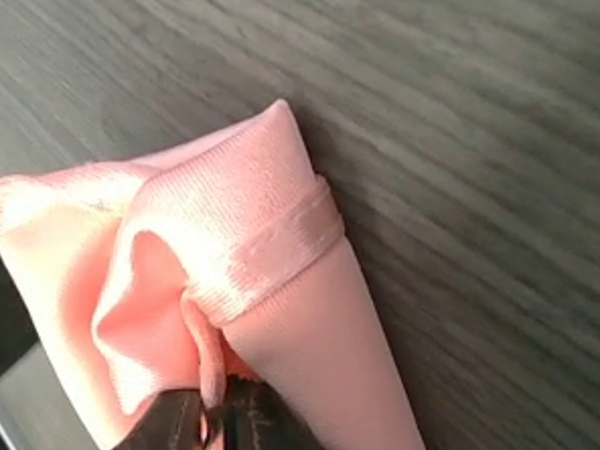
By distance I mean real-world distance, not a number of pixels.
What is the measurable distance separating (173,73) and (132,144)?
0.029 m

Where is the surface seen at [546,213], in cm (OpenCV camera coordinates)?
(2.7, -0.1, 9.0)

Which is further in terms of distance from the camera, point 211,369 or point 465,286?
point 211,369

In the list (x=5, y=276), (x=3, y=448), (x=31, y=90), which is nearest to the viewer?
(x=5, y=276)

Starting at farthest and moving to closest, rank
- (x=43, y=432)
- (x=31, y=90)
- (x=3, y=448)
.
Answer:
(x=3, y=448), (x=43, y=432), (x=31, y=90)

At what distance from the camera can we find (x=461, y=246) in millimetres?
102

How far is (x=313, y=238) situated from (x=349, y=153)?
0.013m

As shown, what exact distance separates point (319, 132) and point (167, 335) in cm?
4.2

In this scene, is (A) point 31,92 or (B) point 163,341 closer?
(B) point 163,341

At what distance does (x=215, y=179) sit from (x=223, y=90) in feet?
0.087

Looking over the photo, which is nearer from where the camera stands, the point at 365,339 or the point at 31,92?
the point at 365,339

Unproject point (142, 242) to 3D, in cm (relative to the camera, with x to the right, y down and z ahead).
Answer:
(-2.4, 0.3, 12.0)

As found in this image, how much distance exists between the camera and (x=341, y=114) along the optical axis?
0.112m

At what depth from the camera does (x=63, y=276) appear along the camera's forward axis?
0.138 meters

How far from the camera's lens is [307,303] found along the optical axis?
0.114m

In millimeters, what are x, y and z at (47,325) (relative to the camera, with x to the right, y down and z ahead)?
(-46, 18, 141)

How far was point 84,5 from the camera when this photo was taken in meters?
0.166

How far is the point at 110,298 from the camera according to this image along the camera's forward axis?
5.09 inches

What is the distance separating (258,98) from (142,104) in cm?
4.1

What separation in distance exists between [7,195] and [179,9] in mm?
44

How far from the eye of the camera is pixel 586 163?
84 millimetres

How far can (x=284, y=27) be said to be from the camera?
0.116 meters

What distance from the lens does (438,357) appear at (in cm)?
11.2
